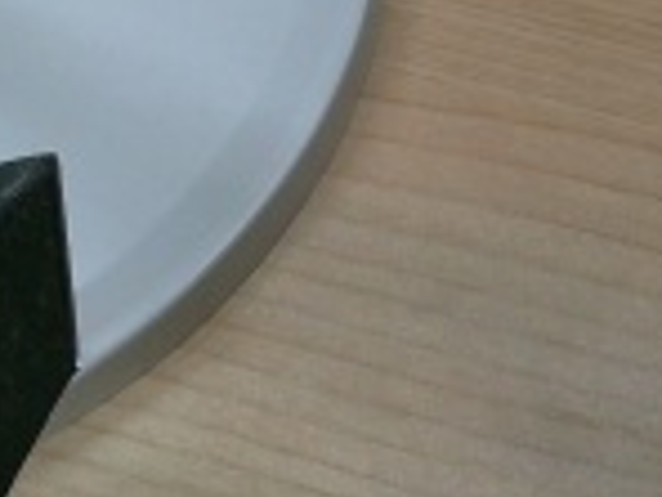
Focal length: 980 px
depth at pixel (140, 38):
17.1 cm
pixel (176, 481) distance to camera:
15.0 cm
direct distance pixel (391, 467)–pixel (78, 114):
7.8 cm
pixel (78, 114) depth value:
16.6 cm
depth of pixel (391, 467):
14.7 cm
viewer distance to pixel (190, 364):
15.7 cm
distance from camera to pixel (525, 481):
14.3 cm
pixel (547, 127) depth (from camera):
16.4 cm
